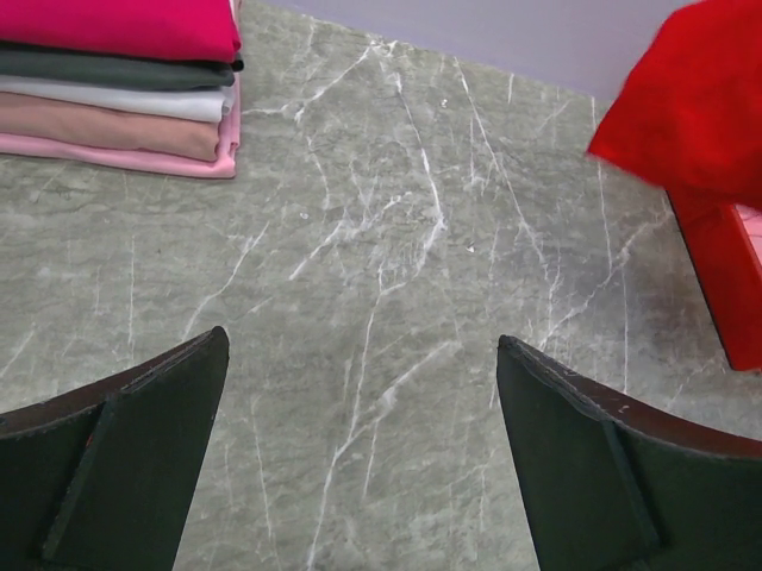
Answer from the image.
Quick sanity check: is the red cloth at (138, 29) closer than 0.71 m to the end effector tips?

Yep.

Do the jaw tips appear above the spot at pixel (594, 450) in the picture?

Yep.

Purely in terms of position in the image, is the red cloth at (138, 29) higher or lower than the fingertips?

Higher.

